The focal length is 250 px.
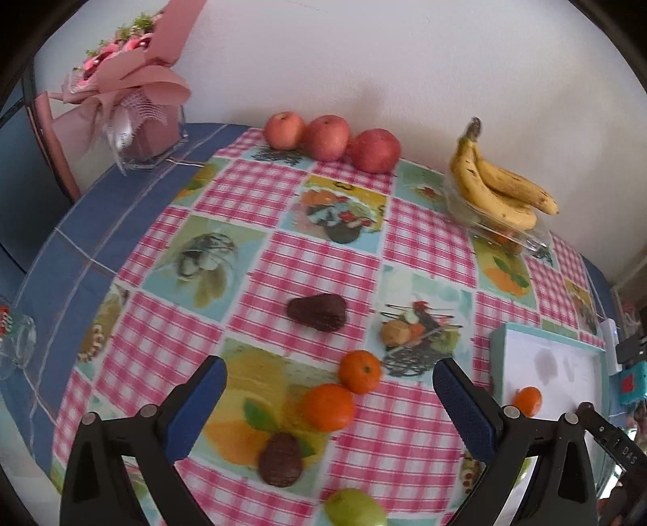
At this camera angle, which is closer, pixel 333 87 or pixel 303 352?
pixel 303 352

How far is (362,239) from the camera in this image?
0.921 feet

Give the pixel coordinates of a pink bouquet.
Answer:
(125, 81)

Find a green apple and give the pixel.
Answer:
[355,514]

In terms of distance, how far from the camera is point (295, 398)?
0.192 meters

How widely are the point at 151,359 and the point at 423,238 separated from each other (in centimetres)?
33.6

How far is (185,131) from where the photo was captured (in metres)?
0.368

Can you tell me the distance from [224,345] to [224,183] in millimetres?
229

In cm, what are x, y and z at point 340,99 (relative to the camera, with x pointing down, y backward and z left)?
(-32.5, -34.7, -2.3)

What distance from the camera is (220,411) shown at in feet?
0.580

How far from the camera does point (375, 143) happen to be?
0.318 metres

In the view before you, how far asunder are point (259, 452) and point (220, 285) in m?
0.163

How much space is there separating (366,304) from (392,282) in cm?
4.1

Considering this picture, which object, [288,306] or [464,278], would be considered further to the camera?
[464,278]

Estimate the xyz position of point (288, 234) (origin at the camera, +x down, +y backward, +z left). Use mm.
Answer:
(-57, -275, 45)

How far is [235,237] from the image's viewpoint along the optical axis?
0.267 m

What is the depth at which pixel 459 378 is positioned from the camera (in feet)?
0.274

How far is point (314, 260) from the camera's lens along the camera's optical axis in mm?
262

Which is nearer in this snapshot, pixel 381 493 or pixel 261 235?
pixel 381 493
